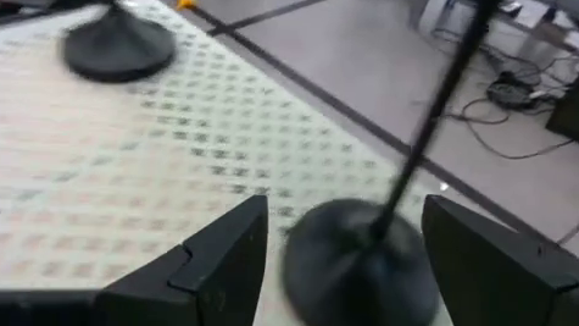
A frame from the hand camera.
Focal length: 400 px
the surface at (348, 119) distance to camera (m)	1.8
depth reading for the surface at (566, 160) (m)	1.8
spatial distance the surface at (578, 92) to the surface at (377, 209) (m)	2.2
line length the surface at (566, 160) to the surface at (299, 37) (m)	1.5
